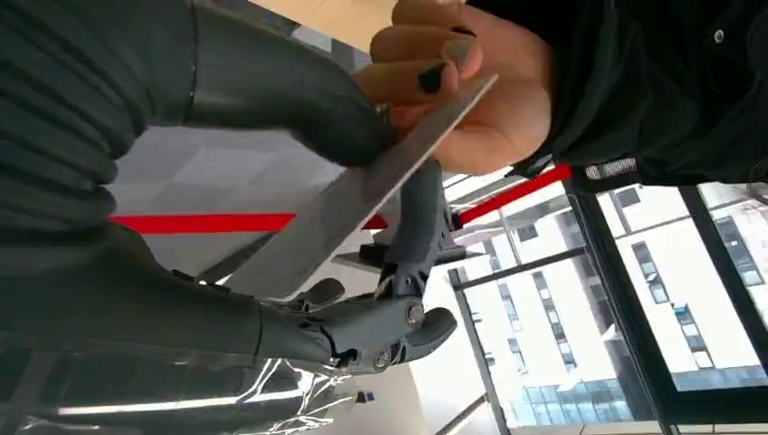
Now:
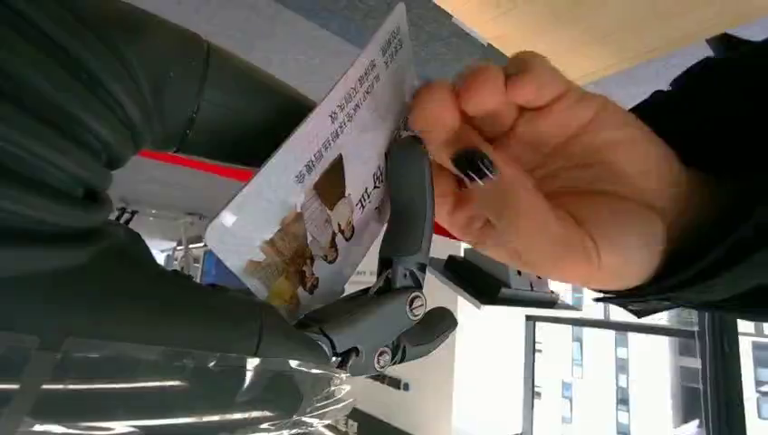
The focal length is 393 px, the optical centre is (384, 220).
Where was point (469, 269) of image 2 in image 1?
[386, 255]
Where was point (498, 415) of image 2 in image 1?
[465, 392]
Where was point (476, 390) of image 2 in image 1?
[438, 376]
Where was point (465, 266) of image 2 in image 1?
[382, 254]
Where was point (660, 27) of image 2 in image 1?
out of view
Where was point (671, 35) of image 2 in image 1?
out of view
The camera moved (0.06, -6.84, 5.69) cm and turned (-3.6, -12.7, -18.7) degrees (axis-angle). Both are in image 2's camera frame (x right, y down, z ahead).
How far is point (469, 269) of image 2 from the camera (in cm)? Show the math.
Match in image 1: (386, 255)
Lens distortion: small
With the camera's turn undone = (386, 255) rotated by (3.6, 12.7, 18.7) degrees = (465, 244)
Parallax in y = 244 - 269 = -25 px
Pixels from centre = 244 - 220 = 24 px
Depth = (focal length * move down - pixels from centre * move ahead) / parallax = (393 * (-6.84) - 24 * 5.69) / (-25) = (-2688.12 - 136.56) / (-25) = -2824.68 / (-25) = 113.0 cm
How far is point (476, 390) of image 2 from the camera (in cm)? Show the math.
Match in image 1: (438, 376)
Lens distortion: small
With the camera's turn undone = (438, 376) rotated by (3.6, 12.7, 18.7) degrees = (476, 378)
Parallax in y = 378 - 390 = -12 px
Pixels from centre = 378 - 220 = 158 px
Depth = (focal length * move down - pixels from centre * move ahead) / parallax = (393 * (-6.84) - 158 * 5.69) / (-12) = (-2688.12 - 899.02) / (-12) = -3587.14 / (-12) = 298.9 cm
